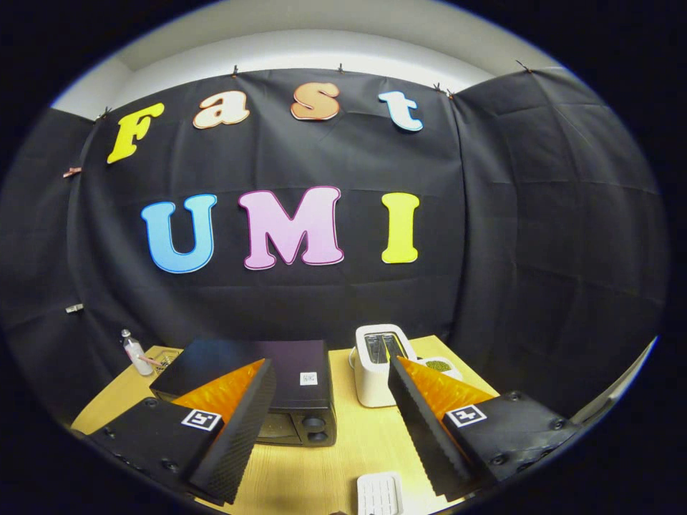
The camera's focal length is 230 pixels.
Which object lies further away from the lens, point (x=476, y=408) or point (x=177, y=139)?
Point (x=177, y=139).

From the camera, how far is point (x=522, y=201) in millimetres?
797 mm.

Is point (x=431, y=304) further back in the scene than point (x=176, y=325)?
Yes.

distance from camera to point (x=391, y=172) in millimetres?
911 mm.

